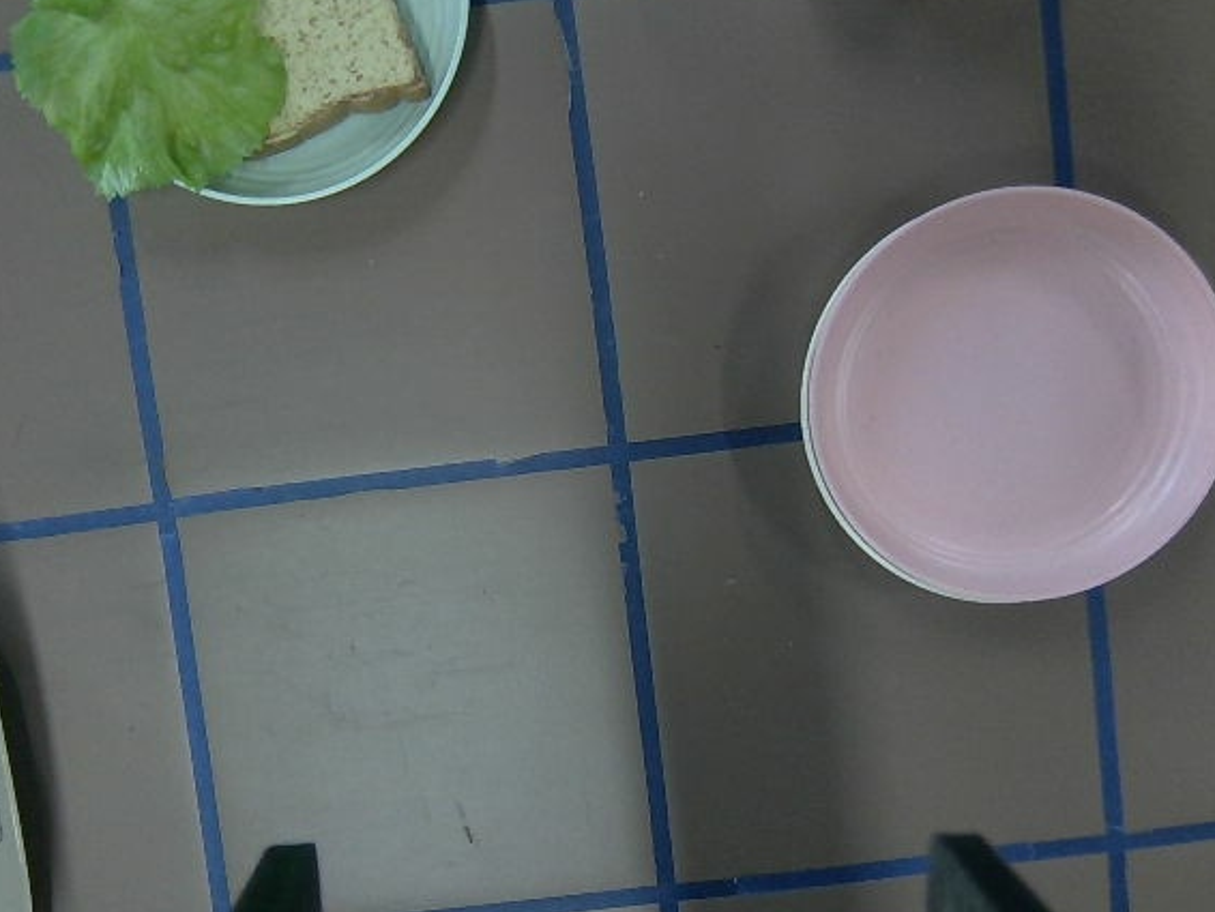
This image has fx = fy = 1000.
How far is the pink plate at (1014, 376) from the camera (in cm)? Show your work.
Real size ≈ 20.3 cm
Edges: (1012, 189), (1012, 599)
Size in the image = 599 − 189 = 410 px
Depth = focal length × real size ÷ size in the image = 1000 × 20.3 ÷ 410 = 49.5 cm
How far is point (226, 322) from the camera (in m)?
0.522
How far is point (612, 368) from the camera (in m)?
0.521
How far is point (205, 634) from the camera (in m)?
0.534
